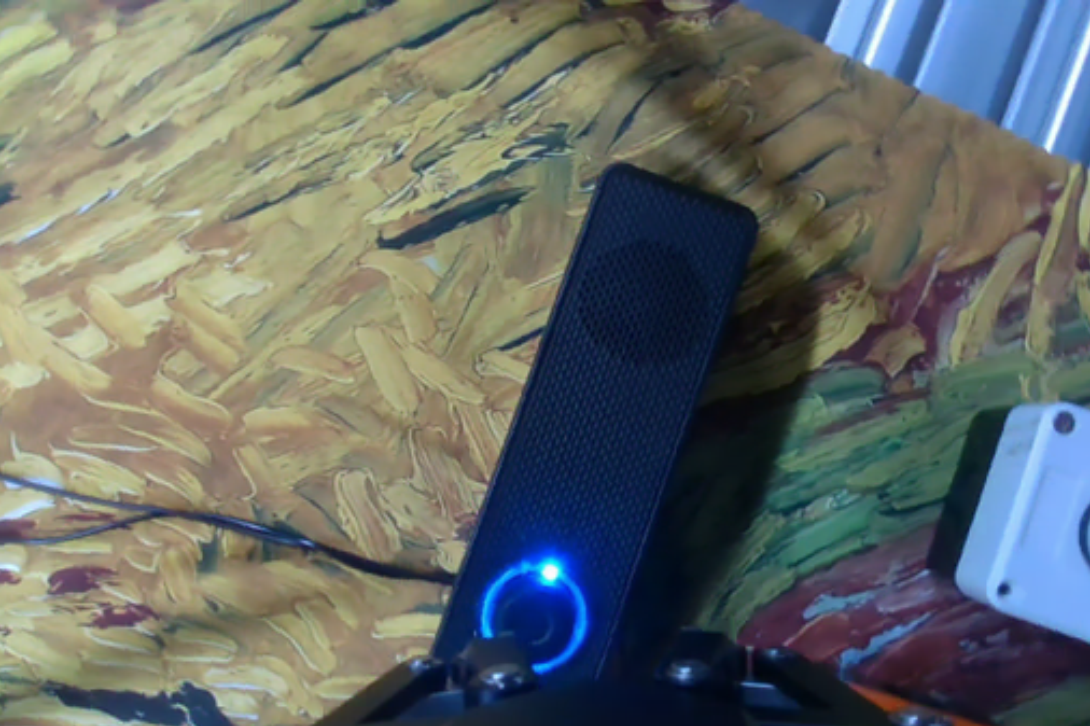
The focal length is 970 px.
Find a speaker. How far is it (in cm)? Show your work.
Location: (666, 238)
Endpoints: (520, 406), (674, 460)
Span in pixels = √((674 - 520)² + (460 - 406)²) = 163 px
True span ≈ 5.6 cm
Distance from the camera = focal length × true span / span in pixels = 970 × 5.6 / 163 = 33.3 cm
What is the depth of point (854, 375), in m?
0.382
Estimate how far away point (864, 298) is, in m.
0.383
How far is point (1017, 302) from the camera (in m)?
0.385
